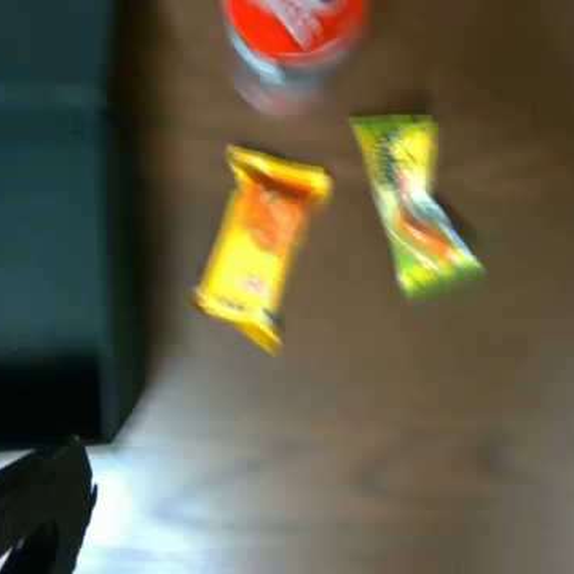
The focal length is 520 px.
Were the yellow packet seen at (281,192) swapped with the green packet seen at (434,257), would the yellow packet seen at (281,192) move toward the right side of the frame?
A: yes
B: no
A
Should I tell a person facing the camera to turn to their left from the yellow packet seen at (281,192) to find the green packet seen at (434,257)?
A: no
B: yes
B
